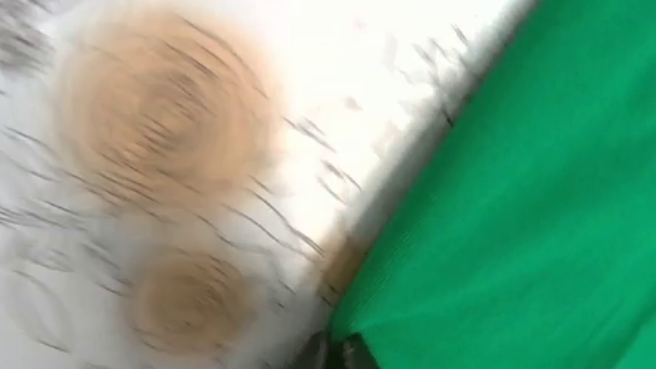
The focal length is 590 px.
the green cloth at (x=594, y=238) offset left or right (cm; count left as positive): -7.1
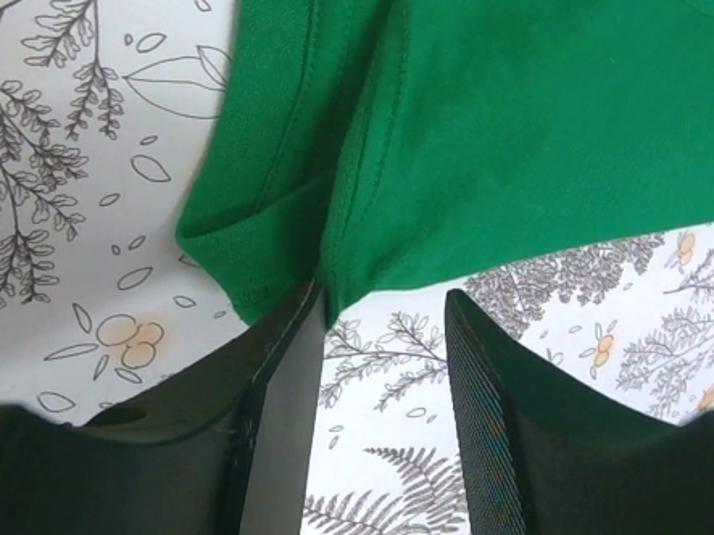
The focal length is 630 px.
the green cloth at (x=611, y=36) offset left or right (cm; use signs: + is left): -7.0
